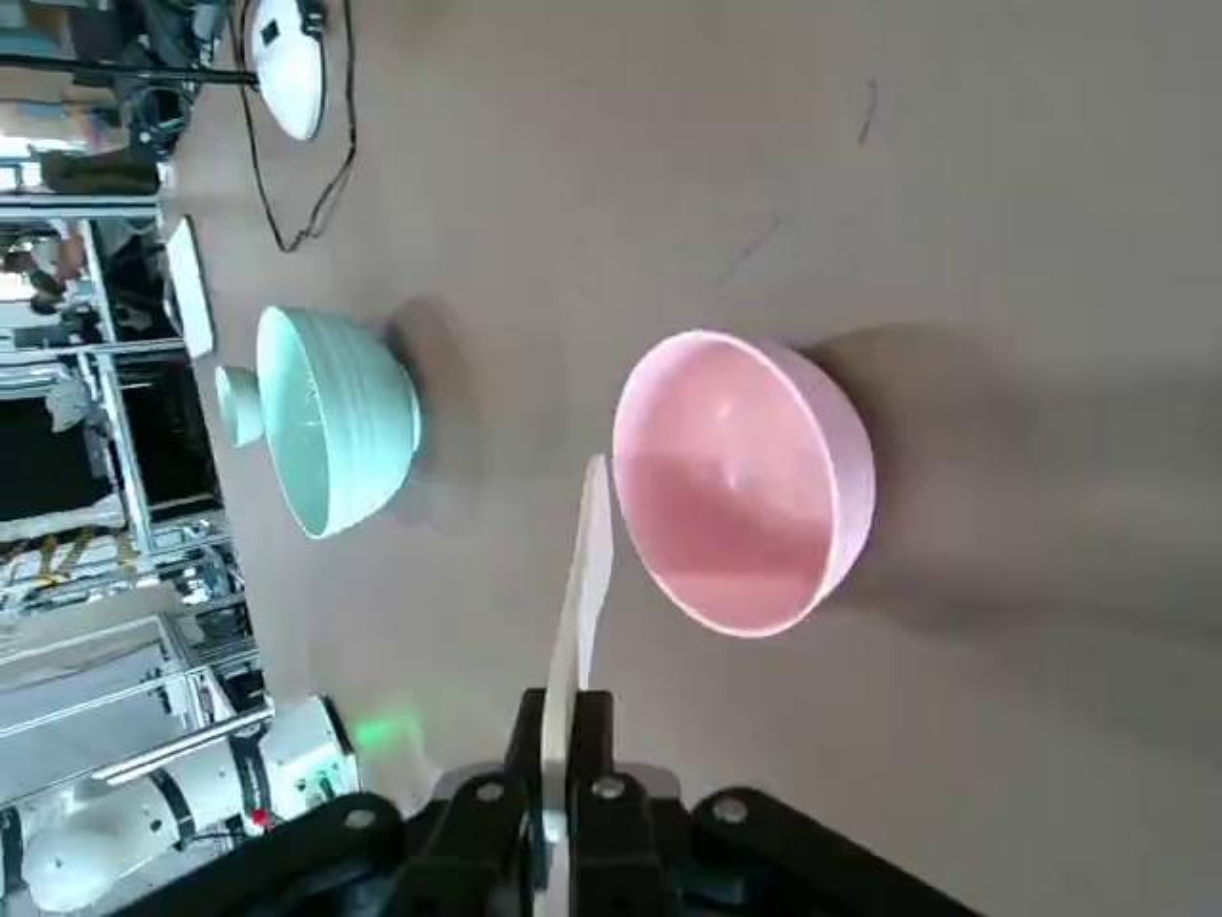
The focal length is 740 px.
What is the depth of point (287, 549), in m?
1.212
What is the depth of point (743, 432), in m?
0.321
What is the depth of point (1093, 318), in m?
0.220
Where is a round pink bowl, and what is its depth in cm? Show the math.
Position in the image: (745, 459)
Edge pixels: (632, 370), (841, 580)
Apparent size = sqrt((841 - 632)^2 + (580 - 370)^2) = 296 px
True size: about 11.8 cm
Distance = focal length * true size / apparent size = 740 * 11.8 / 296 = 29.5 cm
